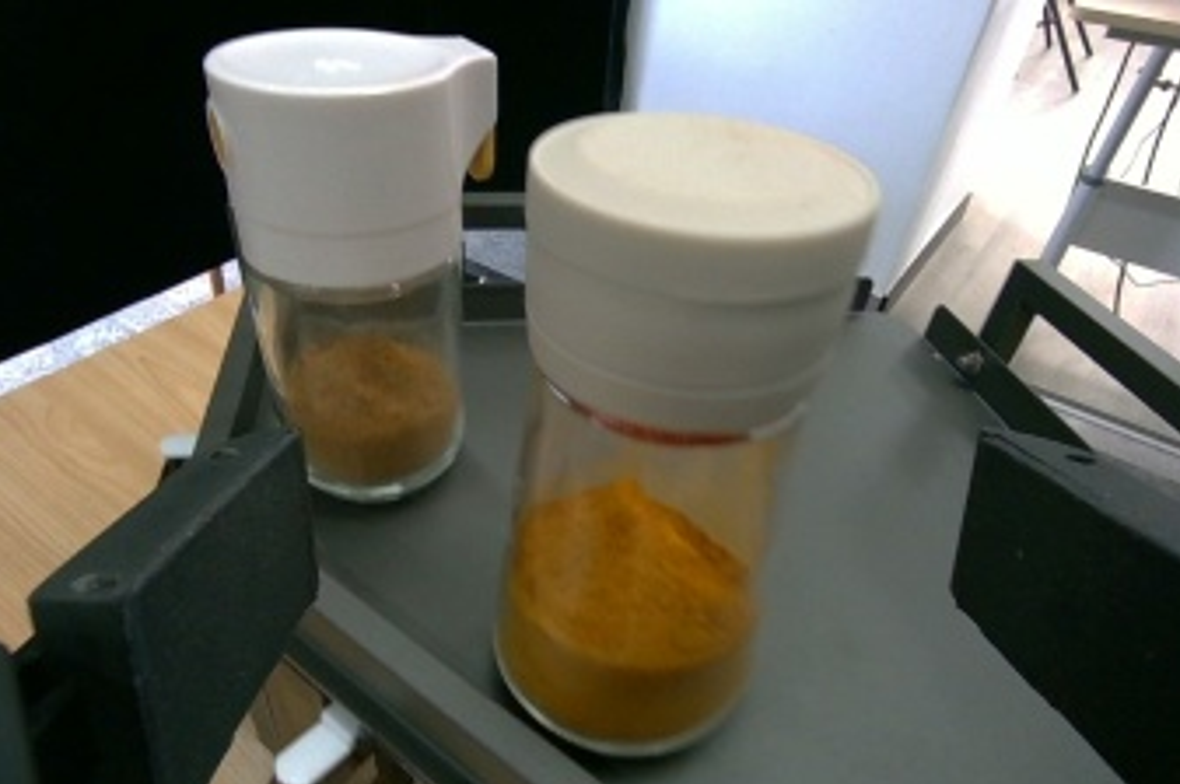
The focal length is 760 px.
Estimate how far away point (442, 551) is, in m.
0.234
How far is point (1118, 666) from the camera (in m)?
0.073
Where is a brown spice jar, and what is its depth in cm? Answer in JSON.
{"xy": [625, 617], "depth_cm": 15.5}
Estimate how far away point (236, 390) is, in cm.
25.7
